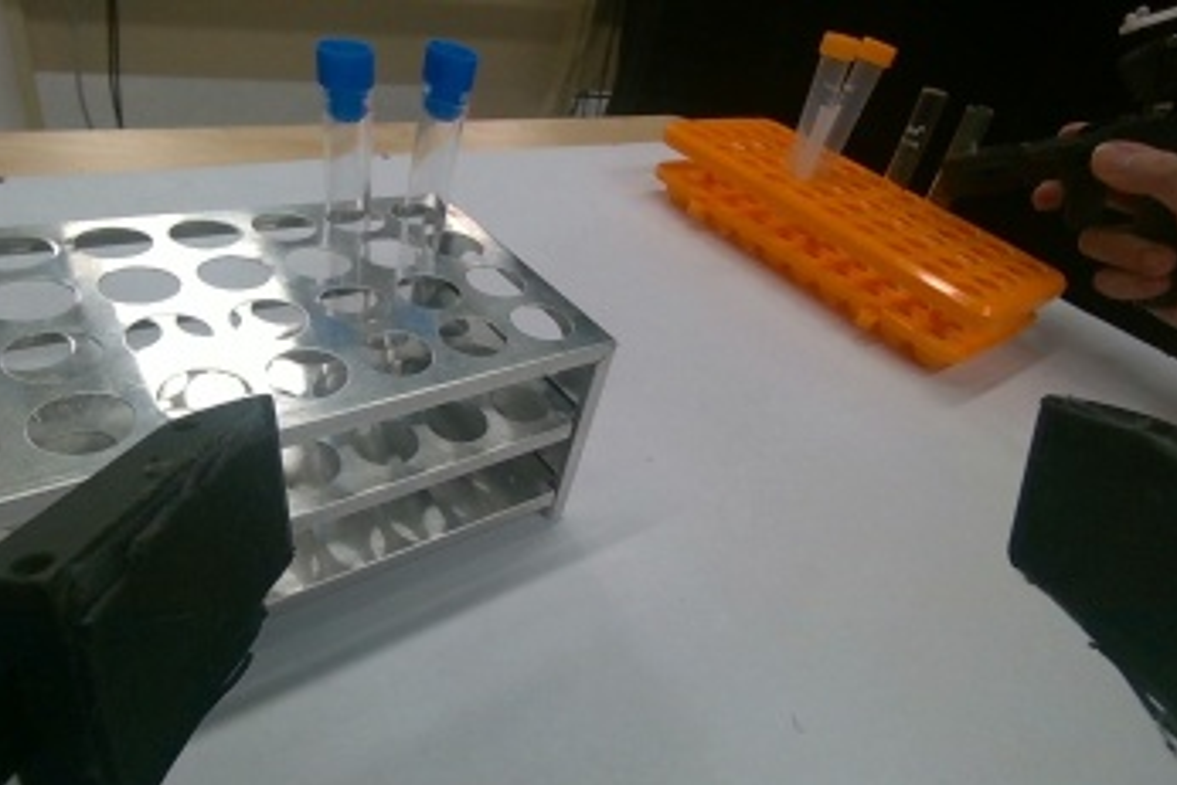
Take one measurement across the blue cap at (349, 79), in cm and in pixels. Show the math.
Actual span ≈ 1.5 cm
Opposite edges: (318, 79), (372, 79)
Span in pixels = 372 - 318 = 54 px
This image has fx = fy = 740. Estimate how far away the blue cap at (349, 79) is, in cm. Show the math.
Distance from the camera = focal length * actual span / span in pixels = 740 * 1.5 / 54 = 20.6 cm
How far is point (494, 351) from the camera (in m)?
0.199
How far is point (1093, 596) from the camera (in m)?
0.081
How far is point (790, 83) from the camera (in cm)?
135.1
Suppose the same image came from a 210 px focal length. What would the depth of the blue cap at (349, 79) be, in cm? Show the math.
Distance from the camera = focal length * actual span / span in pixels = 210 * 1.5 / 54 = 5.8 cm
